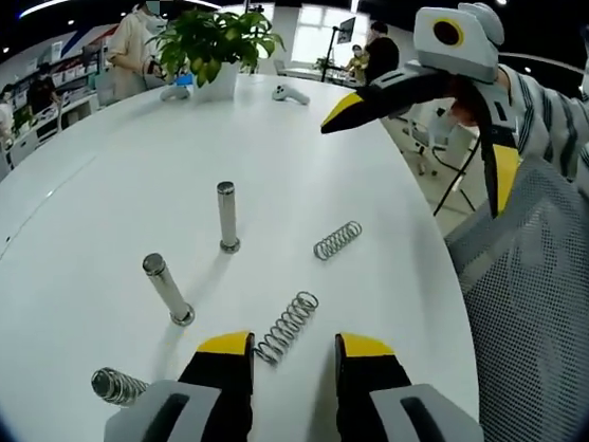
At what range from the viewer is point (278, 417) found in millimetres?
88

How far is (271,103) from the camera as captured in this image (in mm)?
613

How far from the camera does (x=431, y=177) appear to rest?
2.389 metres

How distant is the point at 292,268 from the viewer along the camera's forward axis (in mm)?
171

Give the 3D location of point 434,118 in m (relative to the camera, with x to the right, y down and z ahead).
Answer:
(1.725, -1.306, 2.190)

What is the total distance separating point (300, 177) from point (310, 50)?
5596mm

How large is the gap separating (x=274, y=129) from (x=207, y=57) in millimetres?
344

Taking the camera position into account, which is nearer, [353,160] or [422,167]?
[353,160]

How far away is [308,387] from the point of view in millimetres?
103

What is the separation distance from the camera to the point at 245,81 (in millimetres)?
1051

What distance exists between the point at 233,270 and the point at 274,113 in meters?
0.470

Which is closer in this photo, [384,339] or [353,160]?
[384,339]

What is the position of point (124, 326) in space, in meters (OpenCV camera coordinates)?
(-0.119, 0.071, 0.109)

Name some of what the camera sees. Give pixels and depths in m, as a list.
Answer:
- bare pin (166, 286): 0.097 m
- loose spring (289, 326): 0.134 m

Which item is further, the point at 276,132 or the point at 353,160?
the point at 276,132

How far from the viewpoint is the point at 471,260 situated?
0.659 feet

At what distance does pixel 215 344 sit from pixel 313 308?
0.251 feet

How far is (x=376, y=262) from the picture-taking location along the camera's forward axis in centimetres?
18.5
